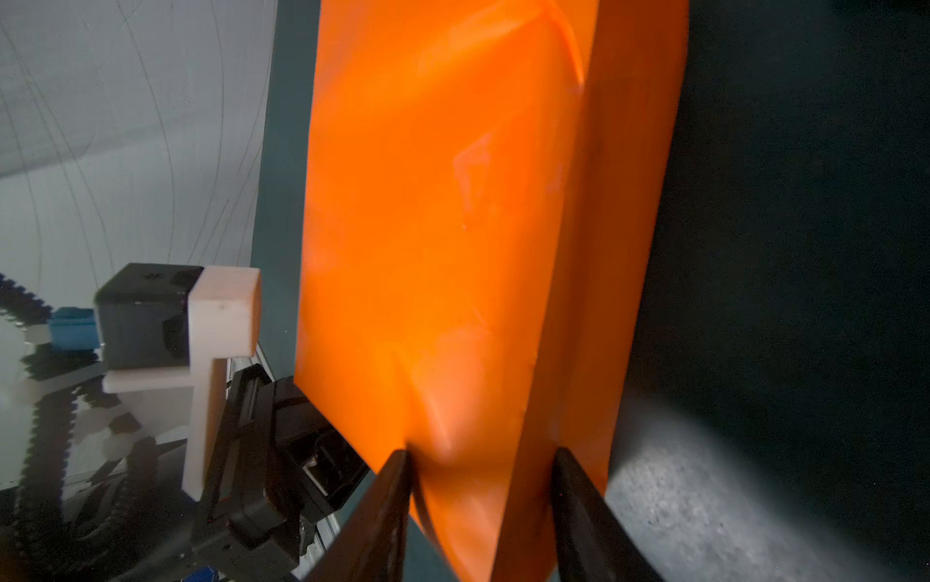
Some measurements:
[INFO] hand lateral shift for the paper seen at <443, 251>: left: 7 millimetres
[INFO] the paper seen at <443, 251> vertical misalignment, end effector frame: up: 57 millimetres
[INFO] the paper seen at <443, 251> distance along gripper axis: 13 millimetres
